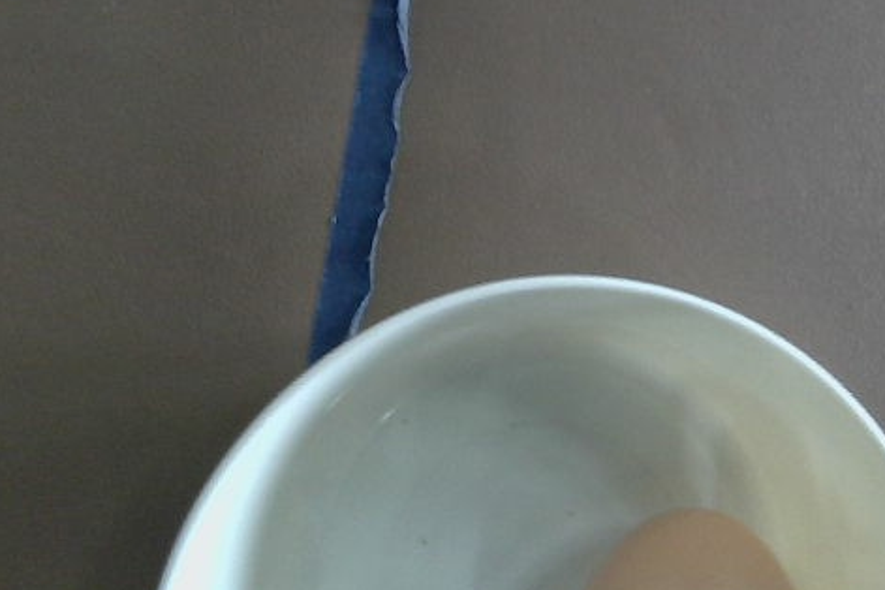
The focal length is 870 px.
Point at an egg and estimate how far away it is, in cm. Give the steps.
Pixel: (694, 577)
Opposite edges: (592, 576), (786, 576)
Apparent size = 786 - 592 = 194 px
Real size: about 3.6 cm
Distance from the camera = focal length * real size / apparent size = 870 * 3.6 / 194 = 16.1 cm
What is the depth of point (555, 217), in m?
0.176
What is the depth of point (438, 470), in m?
0.165
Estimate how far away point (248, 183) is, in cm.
17.1
